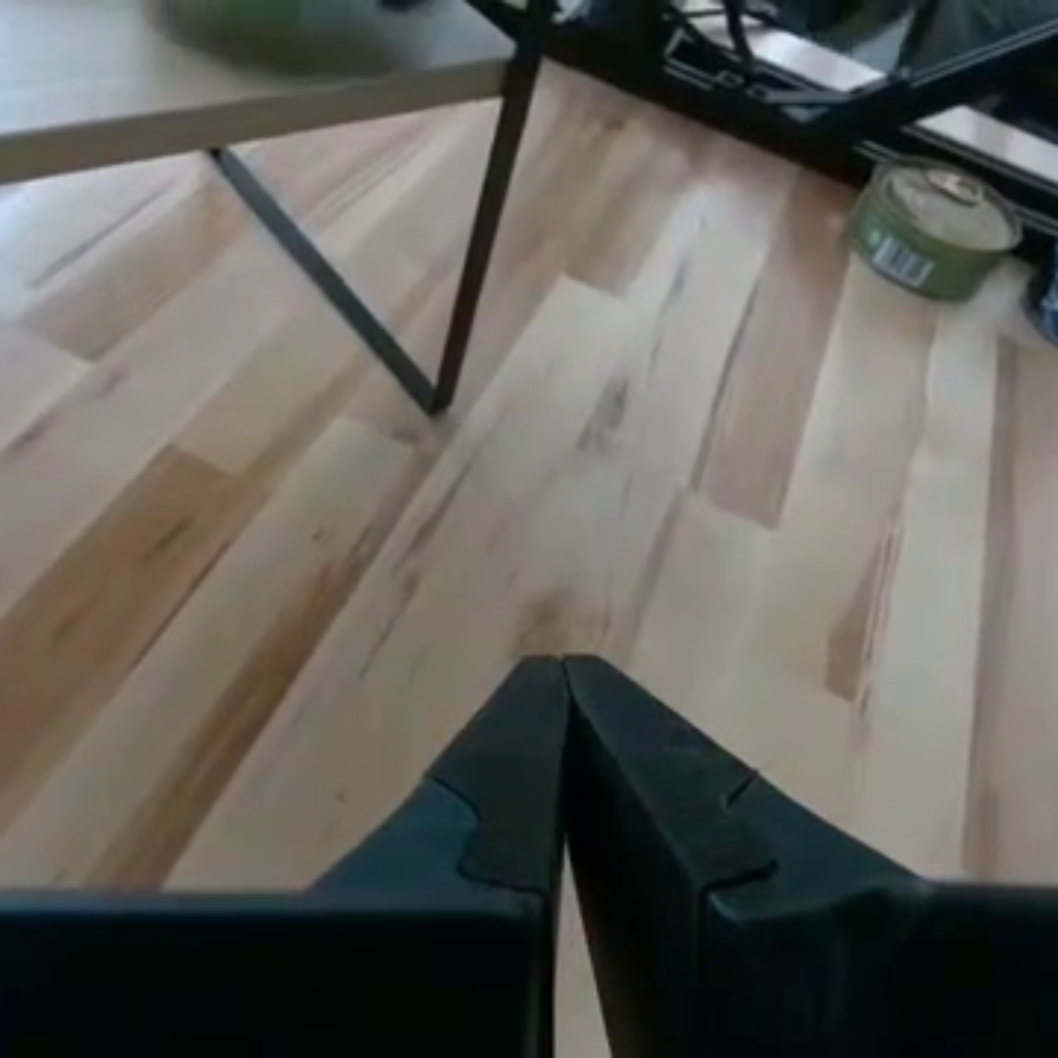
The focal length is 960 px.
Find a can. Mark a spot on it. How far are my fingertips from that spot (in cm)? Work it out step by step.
Where the fingertips would meet: at (571, 703), depth: about 11.0 cm
Can: at (936, 230), depth: about 50.6 cm
Ahead = object depth - fingertip depth = 50.6 - 11.0 = 39.6 cm
Right of the fingertips: about 23.2 cm
Down from the fingertips: about -18.3 cm
Straight-line distance = sqrt(ahead^2 + right^2 + down^2) = sqrt(39.6^2 + 23.2^2 + (-18.3)^2) = 49.4 cm
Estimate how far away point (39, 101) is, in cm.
21.0
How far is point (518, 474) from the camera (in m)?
0.375
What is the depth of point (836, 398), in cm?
44.8
